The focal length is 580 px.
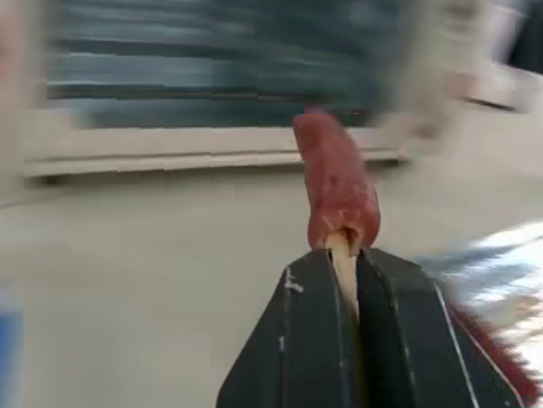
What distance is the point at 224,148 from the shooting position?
39.6 centimetres

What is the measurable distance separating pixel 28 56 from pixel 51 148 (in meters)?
0.055

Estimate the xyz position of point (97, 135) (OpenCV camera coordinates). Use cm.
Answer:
(-10.8, -4.1, 36.1)

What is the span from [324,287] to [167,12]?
30.7cm

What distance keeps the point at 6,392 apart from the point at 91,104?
0.183 m

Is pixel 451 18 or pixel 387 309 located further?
pixel 451 18

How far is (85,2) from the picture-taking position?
1.077 feet

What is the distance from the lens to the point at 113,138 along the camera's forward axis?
366 millimetres

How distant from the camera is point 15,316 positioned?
277mm

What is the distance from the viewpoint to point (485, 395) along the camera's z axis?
6.1cm

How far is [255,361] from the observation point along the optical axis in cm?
6.6

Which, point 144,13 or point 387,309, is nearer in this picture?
point 387,309

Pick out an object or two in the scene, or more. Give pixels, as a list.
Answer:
- thin wooden skewer (341, 263)

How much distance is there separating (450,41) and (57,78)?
10.64 inches

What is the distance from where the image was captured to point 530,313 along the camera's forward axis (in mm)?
330

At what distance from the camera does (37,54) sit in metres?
0.338

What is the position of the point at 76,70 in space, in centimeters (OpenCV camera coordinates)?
(-11.4, -7.7, 34.5)
